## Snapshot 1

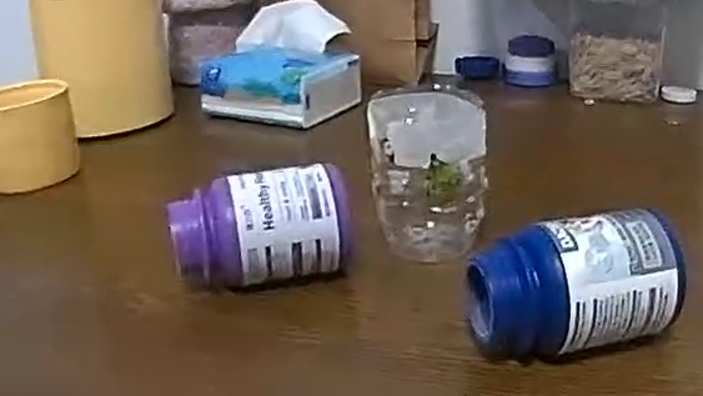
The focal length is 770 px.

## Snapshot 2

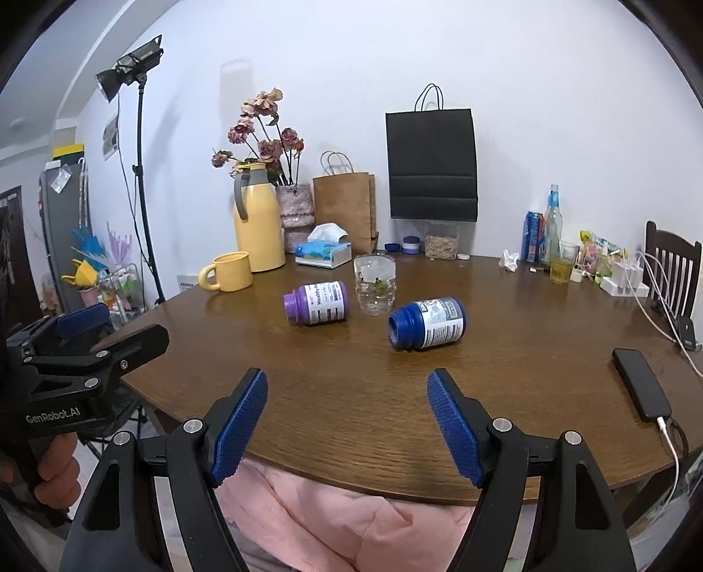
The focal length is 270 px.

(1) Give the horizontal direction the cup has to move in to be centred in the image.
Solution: right
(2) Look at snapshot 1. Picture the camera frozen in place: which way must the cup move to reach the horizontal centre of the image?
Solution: right
